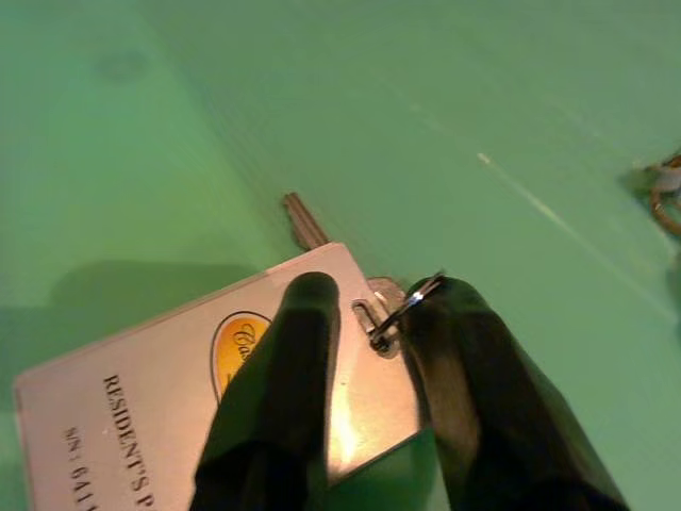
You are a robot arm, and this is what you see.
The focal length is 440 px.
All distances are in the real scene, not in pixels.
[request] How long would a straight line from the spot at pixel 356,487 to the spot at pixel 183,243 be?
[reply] roughly 3.1 inches
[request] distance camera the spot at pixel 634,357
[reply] roughly 4.6 inches
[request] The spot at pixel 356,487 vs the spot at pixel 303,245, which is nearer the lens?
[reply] the spot at pixel 356,487
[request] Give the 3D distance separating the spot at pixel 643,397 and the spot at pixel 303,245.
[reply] roughly 3.9 inches
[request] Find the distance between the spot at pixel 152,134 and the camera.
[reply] roughly 5.6 inches
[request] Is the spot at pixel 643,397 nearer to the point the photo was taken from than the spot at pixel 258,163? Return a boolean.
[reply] true
